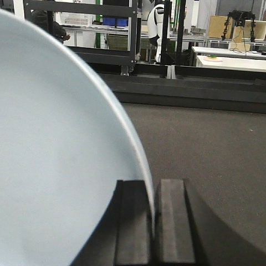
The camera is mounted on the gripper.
Query: Tell me how far into the scene the plate at 46,155 sits, measured from the camera.
Result: 16 centimetres
Query: What depth does the camera see the surface at 105,57 at?
Result: 168 centimetres
Query: Tell me the distance from the viewpoint to the surface at 216,173.
Result: 62 centimetres
